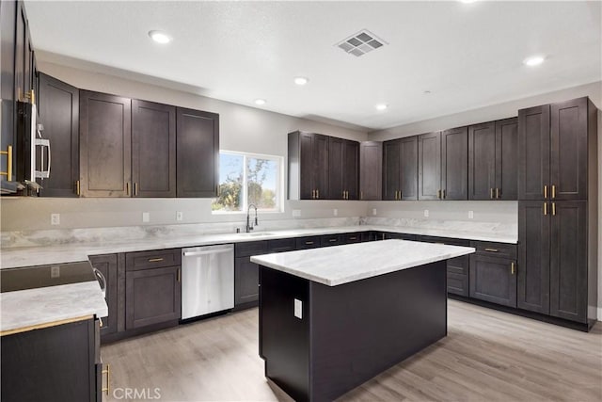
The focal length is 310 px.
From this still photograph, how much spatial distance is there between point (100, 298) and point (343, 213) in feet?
16.0

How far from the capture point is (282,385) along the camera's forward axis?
89.0 inches

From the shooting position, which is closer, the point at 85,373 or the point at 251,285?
the point at 85,373

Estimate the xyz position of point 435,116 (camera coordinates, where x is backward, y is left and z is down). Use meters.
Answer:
(-5.18, -2.24, -1.40)

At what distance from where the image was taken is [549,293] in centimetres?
352

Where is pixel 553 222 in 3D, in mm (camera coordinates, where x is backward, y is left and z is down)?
(-3492, -2822, 242)

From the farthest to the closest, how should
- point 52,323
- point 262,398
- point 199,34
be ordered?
point 199,34, point 262,398, point 52,323

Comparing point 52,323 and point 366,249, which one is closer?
point 52,323

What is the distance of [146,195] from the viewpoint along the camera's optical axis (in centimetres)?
338

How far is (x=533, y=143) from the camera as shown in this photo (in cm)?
364

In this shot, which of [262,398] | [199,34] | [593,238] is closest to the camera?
[262,398]

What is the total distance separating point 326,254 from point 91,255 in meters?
2.12

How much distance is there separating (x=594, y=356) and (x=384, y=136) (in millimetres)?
4371

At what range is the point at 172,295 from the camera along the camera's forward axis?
3.33 meters

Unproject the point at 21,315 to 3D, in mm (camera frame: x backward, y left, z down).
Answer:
(-1217, 1090, 447)

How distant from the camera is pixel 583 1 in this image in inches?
85.7

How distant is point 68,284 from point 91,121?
199cm

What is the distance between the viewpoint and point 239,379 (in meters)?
2.41

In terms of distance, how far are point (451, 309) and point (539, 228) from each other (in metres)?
1.41

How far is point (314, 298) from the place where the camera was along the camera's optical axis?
6.68 feet

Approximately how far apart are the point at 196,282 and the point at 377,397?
2.17m

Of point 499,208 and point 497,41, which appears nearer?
point 497,41

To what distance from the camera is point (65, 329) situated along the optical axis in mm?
1253
